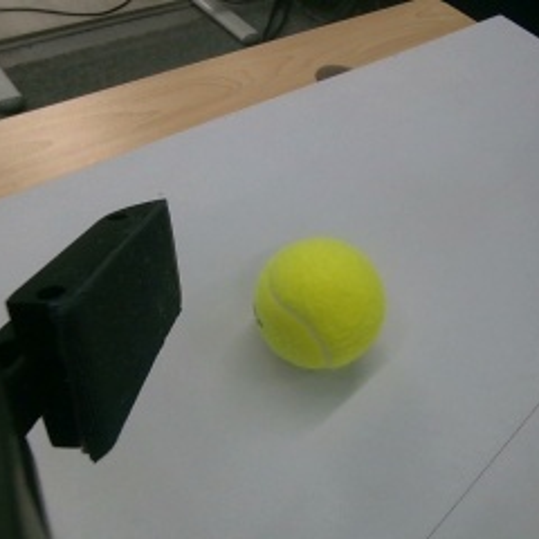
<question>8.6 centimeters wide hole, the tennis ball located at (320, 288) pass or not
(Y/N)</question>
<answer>Y</answer>
